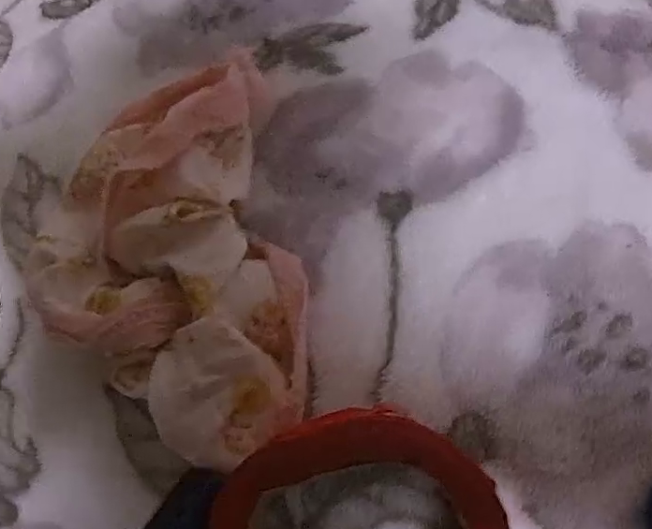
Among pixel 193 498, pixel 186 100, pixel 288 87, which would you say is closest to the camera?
pixel 193 498

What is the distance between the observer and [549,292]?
117 millimetres

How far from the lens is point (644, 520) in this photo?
0.315ft

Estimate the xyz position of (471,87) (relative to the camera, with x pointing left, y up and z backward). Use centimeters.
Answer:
(-3.6, 4.6, -13.8)

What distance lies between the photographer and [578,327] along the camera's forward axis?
113 mm

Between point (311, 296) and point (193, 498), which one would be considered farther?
point (311, 296)

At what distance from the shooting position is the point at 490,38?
0.14 metres

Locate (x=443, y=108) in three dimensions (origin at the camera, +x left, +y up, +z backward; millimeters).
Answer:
(-28, 39, -138)

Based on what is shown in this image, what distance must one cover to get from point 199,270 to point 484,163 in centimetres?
6.9

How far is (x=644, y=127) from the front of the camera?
123mm

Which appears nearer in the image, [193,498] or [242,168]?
[193,498]

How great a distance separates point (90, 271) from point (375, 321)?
2.61 inches

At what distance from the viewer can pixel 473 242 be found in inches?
4.93

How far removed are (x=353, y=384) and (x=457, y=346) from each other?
24mm

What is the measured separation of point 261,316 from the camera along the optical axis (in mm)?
115

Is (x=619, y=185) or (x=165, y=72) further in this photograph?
(x=165, y=72)

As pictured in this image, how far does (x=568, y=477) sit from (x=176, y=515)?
0.255 feet

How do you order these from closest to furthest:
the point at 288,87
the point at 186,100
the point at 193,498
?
the point at 193,498 → the point at 186,100 → the point at 288,87

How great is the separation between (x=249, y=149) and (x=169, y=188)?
0.03 m

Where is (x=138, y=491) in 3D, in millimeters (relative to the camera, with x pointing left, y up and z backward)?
(47, -53, -127)

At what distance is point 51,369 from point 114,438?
0.03 m

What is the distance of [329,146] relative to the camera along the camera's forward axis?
14.3 cm

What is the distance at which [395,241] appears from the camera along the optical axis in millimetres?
130
